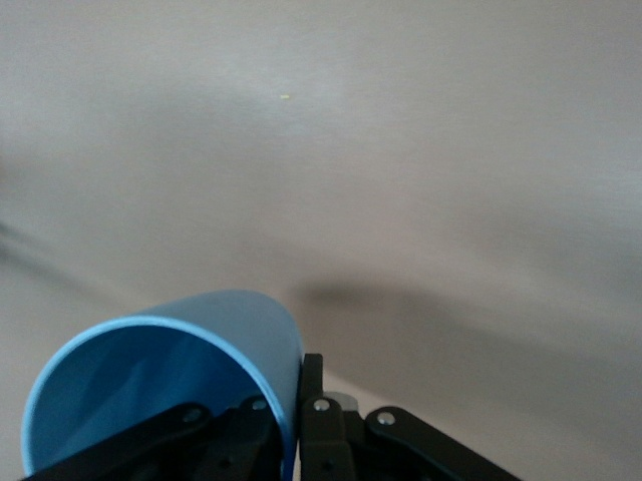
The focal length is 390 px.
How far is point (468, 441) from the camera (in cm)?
24.4
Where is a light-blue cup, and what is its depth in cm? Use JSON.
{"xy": [208, 370], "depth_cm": 20.0}
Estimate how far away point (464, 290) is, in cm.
22.6
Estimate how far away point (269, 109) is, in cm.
24.1
